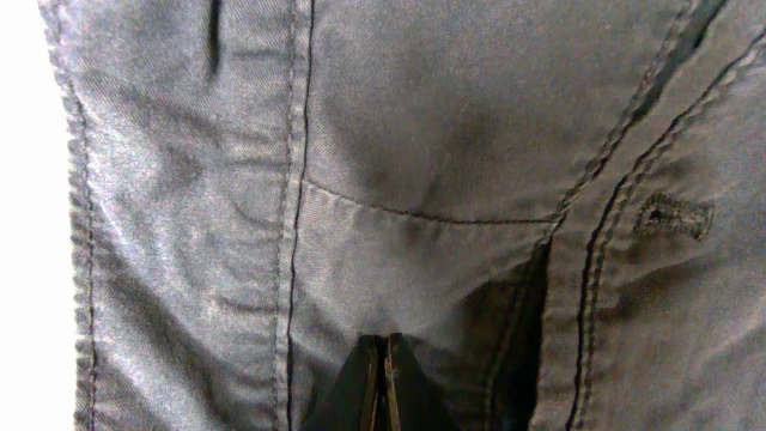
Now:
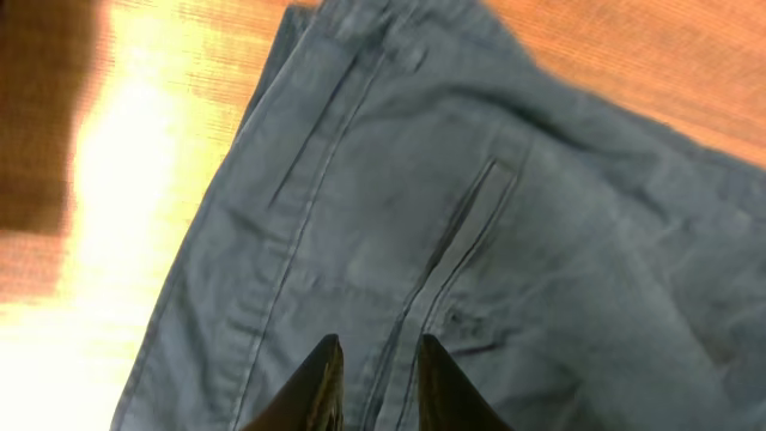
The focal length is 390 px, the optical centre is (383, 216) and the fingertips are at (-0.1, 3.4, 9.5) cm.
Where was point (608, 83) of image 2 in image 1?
out of view
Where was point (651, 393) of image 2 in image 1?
out of view
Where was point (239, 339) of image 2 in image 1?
[252, 323]
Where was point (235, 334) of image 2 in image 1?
[241, 319]
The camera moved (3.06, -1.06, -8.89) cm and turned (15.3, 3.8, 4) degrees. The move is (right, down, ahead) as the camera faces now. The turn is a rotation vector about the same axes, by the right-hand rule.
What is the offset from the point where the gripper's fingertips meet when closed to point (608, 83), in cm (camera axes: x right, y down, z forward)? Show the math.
Same point in image 1: out of view, so can't triangulate
Depth by eye ≈ 20.5 cm
Right of the camera ≈ 12.0 cm
Down from the camera ≈ -7.1 cm
From the fingertips = (right, down, depth) − fingertips = (12.0, -7.1, 20.5) − (-0.1, 3.4, 9.5) = (12.1, -10.5, 11.0) cm
Between the fingers? no
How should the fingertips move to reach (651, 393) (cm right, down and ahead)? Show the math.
Same point in image 1: out of view, so can't triangulate
Depth by eye ≈ 22.8 cm
Right of the camera ≈ 15.9 cm
Down from the camera ≈ 10.5 cm
From the fingertips = (right, down, depth) − fingertips = (15.9, 10.5, 22.8) − (-0.1, 3.4, 9.5) = (16.0, 7.1, 13.3) cm
Between the fingers? no
